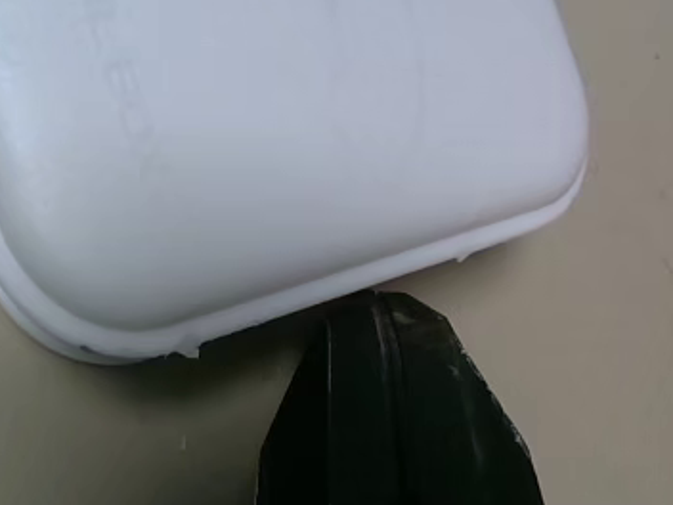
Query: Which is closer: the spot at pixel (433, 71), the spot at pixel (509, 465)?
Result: the spot at pixel (509, 465)
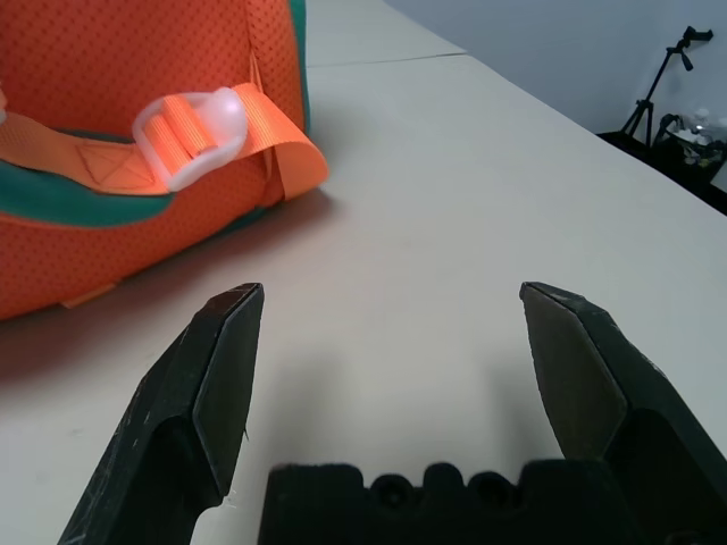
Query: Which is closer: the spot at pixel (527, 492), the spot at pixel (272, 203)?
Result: the spot at pixel (527, 492)
